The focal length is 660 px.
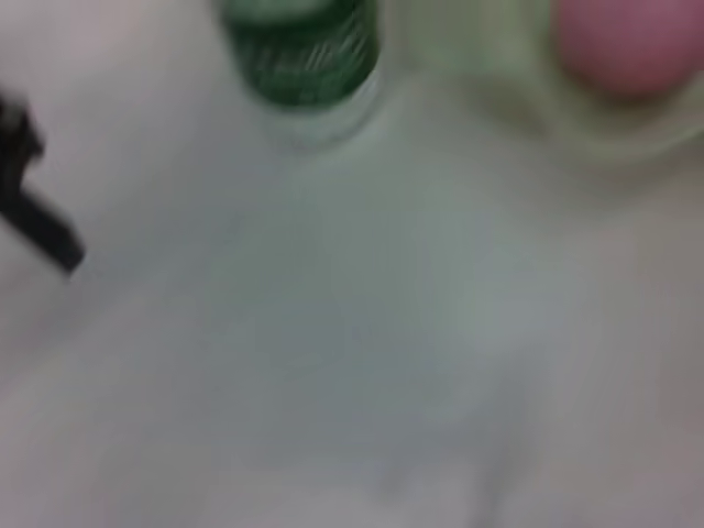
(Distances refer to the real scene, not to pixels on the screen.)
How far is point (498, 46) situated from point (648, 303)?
0.403 ft

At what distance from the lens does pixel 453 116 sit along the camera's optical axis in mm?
284

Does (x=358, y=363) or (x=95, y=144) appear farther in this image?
(x=95, y=144)

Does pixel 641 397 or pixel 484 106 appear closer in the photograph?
pixel 641 397

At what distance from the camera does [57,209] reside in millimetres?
289

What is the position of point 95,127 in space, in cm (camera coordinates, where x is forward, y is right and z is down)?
(29.9, -11.8, -6.2)

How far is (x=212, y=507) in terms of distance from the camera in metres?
0.245

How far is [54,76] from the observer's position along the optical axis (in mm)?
309

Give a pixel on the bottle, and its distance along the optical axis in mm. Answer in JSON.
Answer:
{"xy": [299, 61], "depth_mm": 224}

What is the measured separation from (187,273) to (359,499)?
113 millimetres

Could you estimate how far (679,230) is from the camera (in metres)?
0.260

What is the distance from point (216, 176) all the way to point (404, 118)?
0.084 metres

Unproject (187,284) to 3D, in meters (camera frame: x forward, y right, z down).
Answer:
(0.273, -0.070, 0.008)

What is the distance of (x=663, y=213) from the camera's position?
0.861 ft

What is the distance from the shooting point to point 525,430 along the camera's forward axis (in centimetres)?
24.3

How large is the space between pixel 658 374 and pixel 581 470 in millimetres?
45

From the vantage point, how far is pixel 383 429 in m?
0.248
